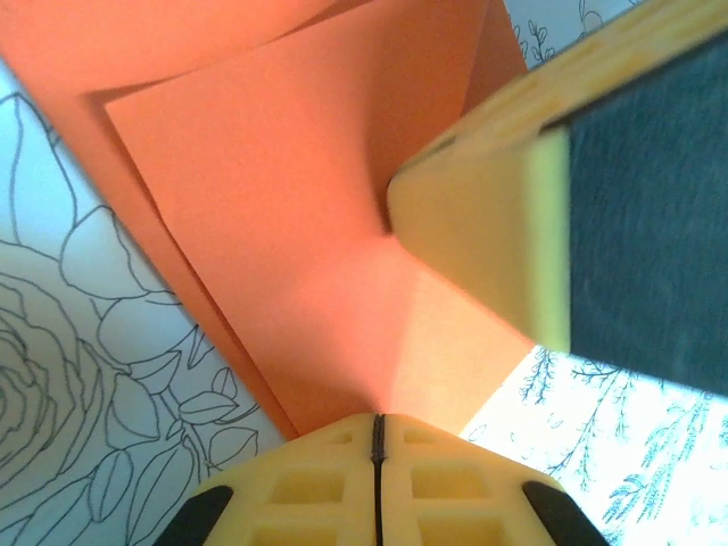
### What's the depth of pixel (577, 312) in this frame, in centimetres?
6.4

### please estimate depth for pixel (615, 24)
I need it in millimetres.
80

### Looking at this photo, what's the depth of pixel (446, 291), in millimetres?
103

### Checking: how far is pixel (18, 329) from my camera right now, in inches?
2.4

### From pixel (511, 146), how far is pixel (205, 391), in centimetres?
6.2

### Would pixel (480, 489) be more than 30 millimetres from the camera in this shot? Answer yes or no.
Yes

